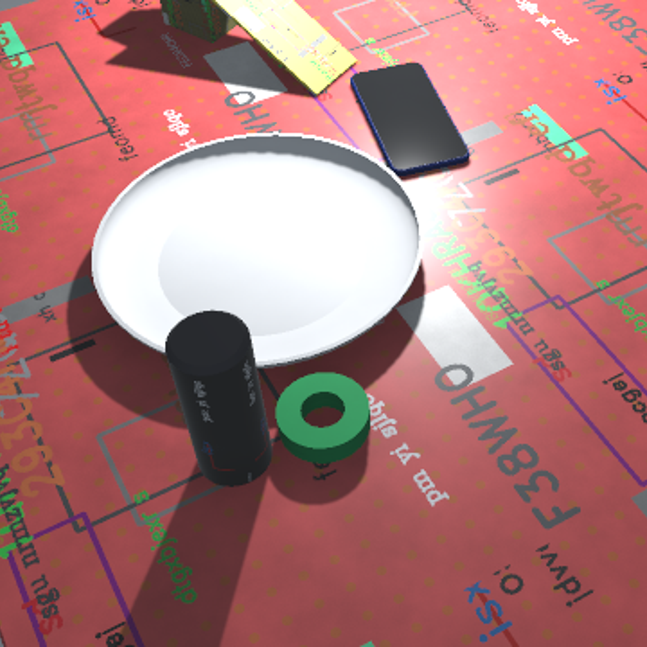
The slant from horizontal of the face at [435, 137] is 0°.
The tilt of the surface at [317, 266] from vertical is 90°.
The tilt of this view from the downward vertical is 41°.
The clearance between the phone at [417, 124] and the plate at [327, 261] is 2 centimeters.
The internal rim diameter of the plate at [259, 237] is 26 centimeters.
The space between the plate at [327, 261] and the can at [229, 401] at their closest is 4 centimeters.
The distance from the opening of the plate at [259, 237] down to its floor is 2 centimeters.
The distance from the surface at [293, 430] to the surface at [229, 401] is 9 centimeters.
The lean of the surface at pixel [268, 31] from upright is 62°.
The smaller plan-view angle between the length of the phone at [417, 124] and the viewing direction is 10°.
